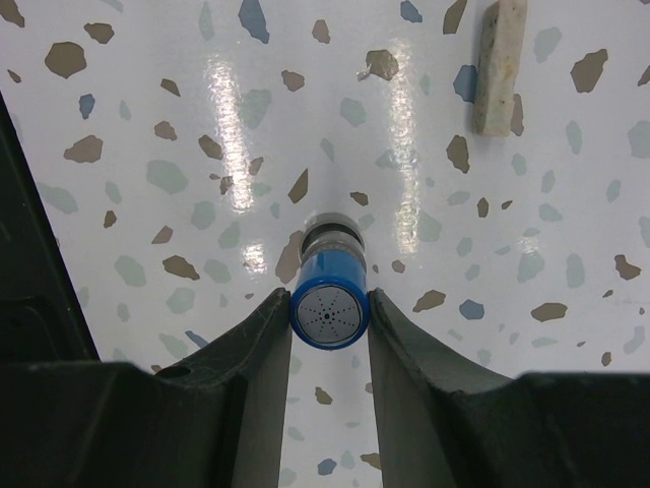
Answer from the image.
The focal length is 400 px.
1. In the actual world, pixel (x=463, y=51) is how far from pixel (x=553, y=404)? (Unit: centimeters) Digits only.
18.8
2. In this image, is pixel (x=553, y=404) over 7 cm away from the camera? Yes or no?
No.
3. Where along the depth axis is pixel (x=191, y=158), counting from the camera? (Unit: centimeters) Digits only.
19.8
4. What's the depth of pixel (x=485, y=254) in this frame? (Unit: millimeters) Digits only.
218
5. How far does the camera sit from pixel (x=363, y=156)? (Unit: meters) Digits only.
0.199
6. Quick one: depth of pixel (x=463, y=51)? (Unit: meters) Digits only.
0.183
